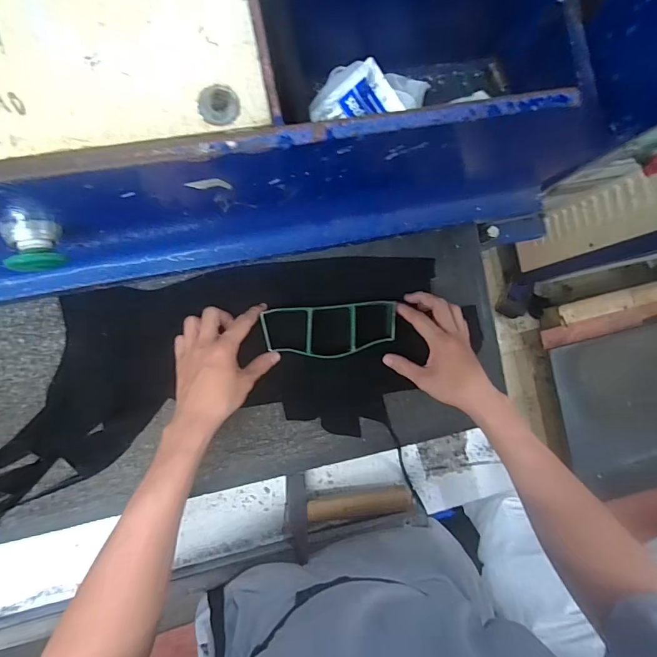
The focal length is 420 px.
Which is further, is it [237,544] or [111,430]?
[237,544]

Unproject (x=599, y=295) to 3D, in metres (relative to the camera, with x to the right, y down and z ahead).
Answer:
(1.116, -0.135, 1.713)

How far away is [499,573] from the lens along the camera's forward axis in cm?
131.6

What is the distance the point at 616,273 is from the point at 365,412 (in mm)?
1795

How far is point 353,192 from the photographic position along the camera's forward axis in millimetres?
446

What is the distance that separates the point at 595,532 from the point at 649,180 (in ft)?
3.231

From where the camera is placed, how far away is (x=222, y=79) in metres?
0.245

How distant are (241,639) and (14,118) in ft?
1.616

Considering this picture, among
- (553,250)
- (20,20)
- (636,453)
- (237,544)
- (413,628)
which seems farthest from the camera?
(636,453)

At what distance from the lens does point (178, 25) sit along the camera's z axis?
24.3 cm

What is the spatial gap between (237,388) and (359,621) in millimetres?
252

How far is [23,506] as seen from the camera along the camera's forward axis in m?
0.478

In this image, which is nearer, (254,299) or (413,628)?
(413,628)

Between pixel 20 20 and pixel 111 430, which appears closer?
pixel 20 20

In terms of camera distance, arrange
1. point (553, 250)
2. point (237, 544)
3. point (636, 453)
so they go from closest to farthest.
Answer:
point (237, 544) → point (553, 250) → point (636, 453)

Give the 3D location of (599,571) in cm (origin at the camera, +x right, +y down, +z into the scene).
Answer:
(25.8, 23.2, 39.6)

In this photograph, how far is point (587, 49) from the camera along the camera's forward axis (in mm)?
383

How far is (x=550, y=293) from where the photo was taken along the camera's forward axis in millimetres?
1729

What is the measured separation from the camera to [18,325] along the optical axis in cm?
48.8

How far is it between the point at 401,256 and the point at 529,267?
1119 mm

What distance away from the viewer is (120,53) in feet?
0.782

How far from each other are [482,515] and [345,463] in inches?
41.24

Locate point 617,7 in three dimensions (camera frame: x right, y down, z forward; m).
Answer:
(0.247, -0.275, 0.356)
